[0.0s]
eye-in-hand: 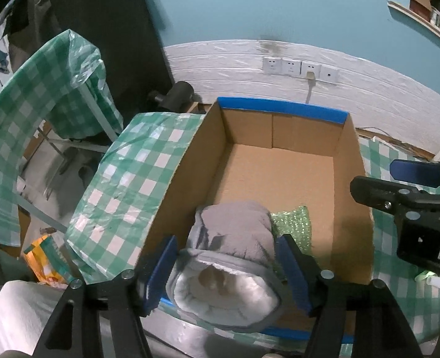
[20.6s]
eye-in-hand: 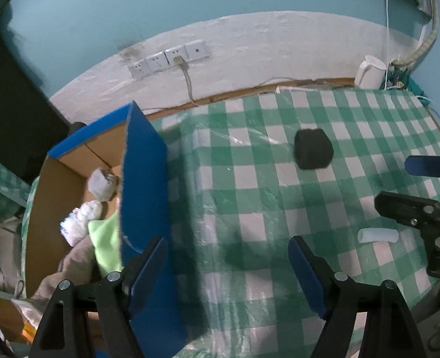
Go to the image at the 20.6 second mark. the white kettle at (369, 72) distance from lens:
53.4 cm
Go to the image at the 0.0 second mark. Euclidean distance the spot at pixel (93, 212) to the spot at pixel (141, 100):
60.1 cm
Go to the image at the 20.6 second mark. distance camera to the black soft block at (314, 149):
21.0 cm
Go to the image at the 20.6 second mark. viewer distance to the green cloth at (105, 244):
20.7 cm
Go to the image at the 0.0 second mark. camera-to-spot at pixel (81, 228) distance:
31.4 cm
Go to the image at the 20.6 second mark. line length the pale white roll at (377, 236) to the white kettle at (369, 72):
78.1 cm
